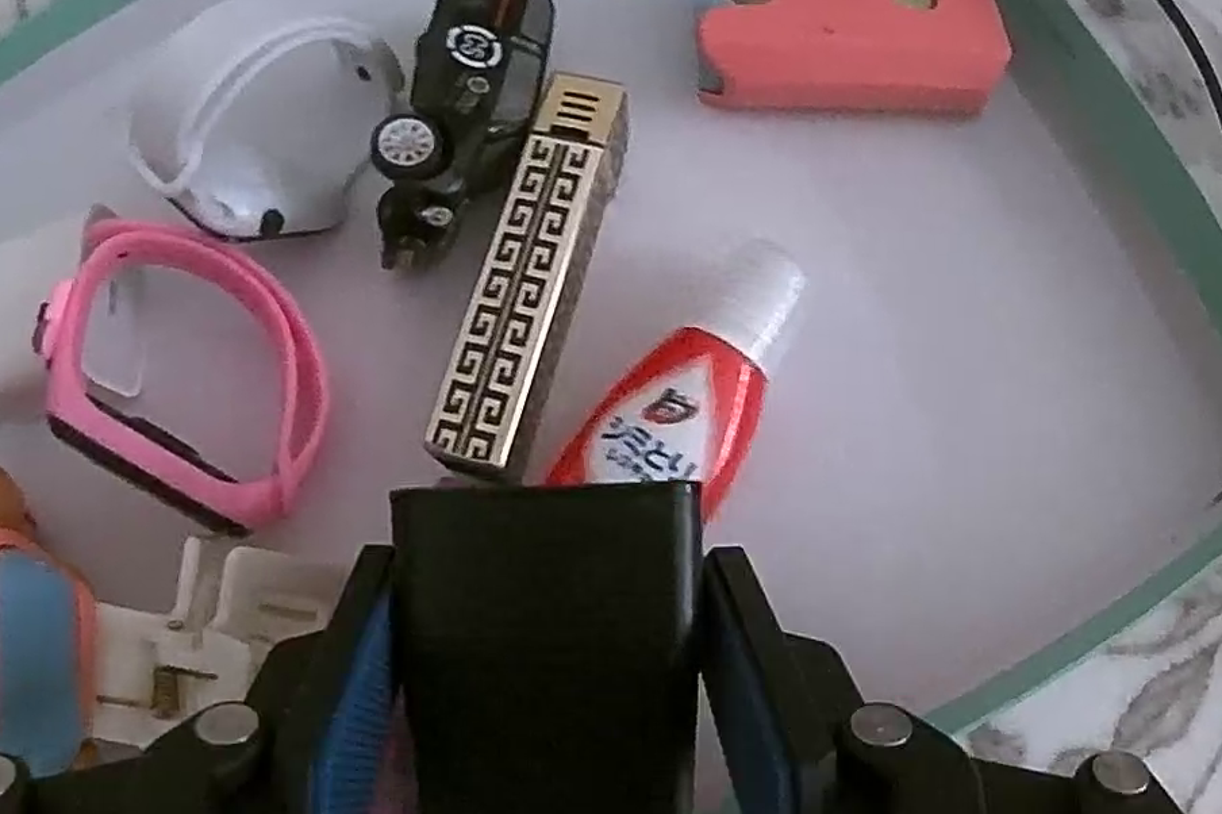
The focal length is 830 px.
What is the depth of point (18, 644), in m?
0.11
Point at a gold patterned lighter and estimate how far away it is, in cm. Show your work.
Location: (534, 295)
Edges: (482, 259), (579, 291)
Apparent size = sqrt((579 - 482)^2 + (291 - 259)^2) = 102 px
True size ≈ 1.8 cm
Distance = focal length * true size / apparent size = 830 * 1.8 / 102 = 14.6 cm
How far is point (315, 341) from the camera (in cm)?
15.9
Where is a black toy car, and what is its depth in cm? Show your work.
Location: (468, 87)
Edges: (408, 94), (523, 134)
Apparent size = sqrt((523 - 408)^2 + (134 - 94)^2) = 122 px
True size ≈ 2.4 cm
Distance = focal length * true size / apparent size = 830 * 2.4 / 122 = 16.3 cm
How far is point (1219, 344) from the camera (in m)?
0.13
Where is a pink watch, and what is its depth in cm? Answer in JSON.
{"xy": [198, 365], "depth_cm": 17.7}
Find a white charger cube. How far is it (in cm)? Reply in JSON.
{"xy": [7, 329], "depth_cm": 15.7}
